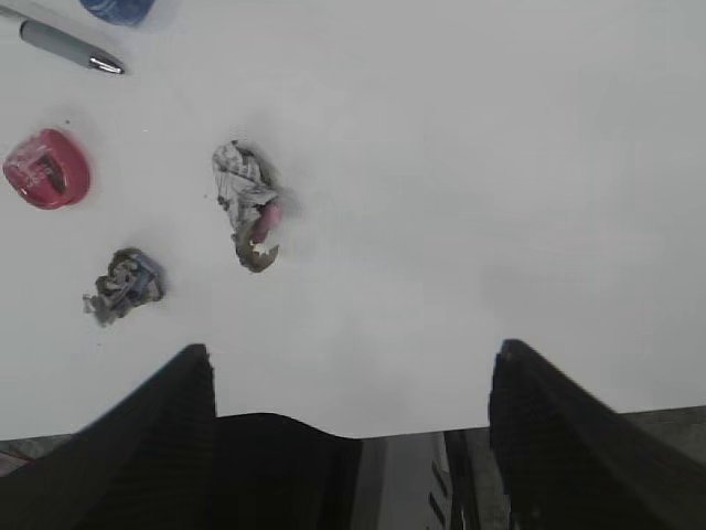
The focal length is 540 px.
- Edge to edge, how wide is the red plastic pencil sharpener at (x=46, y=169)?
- Approx. 3.9 centimeters.
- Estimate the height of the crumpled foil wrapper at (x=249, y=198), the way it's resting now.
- Approx. 3.2 centimeters.
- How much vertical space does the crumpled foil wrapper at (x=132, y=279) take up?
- Approx. 3.0 centimeters.
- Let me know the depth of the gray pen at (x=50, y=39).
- Approx. 28.6 centimeters.
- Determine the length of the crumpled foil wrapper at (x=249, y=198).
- Approx. 6.8 centimeters.
